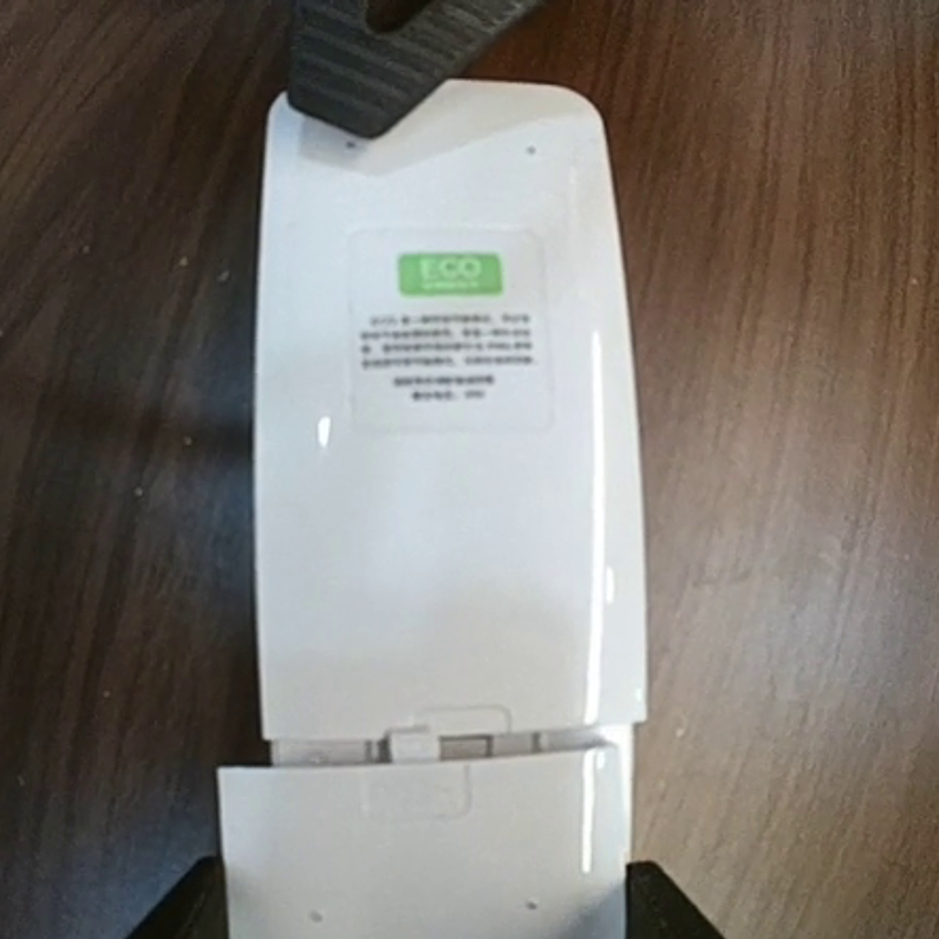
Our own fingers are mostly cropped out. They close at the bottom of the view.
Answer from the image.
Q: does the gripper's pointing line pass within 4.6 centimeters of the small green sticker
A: No
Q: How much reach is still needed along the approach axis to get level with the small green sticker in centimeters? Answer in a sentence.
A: The small green sticker is 4.1 centimeters ahead.
